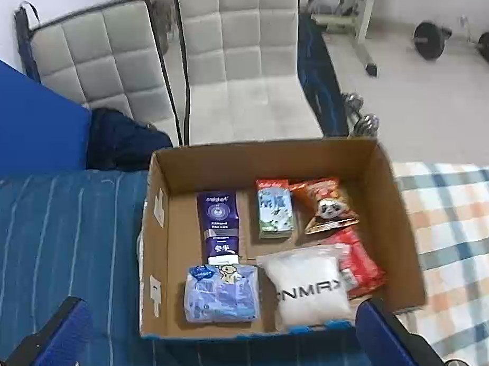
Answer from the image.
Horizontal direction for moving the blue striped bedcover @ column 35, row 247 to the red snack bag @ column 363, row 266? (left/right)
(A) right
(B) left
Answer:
(A) right
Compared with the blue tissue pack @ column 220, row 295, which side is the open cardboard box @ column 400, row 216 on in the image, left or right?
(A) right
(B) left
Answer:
(A) right
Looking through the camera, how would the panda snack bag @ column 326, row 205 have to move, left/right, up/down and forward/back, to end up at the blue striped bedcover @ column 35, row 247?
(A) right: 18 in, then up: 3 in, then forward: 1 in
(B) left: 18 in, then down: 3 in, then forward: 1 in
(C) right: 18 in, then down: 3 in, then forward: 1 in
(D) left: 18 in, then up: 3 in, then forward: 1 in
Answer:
(B) left: 18 in, then down: 3 in, then forward: 1 in
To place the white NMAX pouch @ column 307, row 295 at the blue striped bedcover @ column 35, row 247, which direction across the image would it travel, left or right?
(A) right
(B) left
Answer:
(B) left
